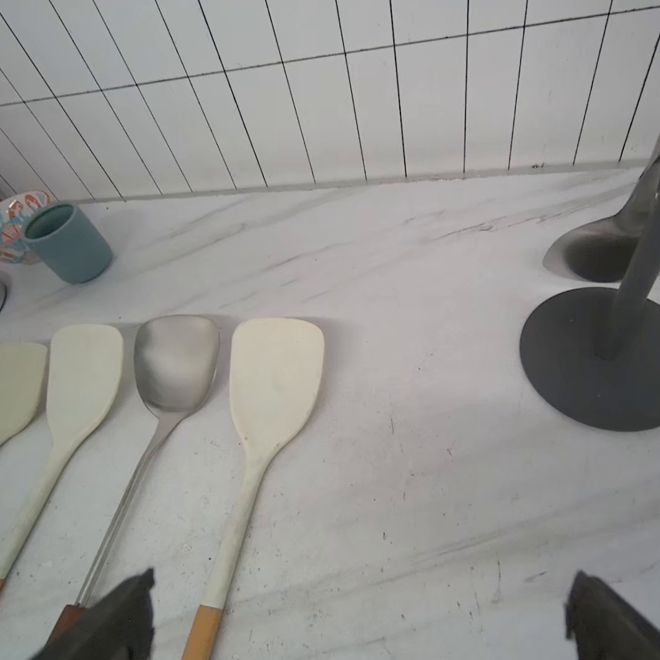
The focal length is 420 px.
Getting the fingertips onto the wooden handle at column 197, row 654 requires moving 11.4 centimetres left, 20.9 centimetres down and 11.1 centimetres forward.
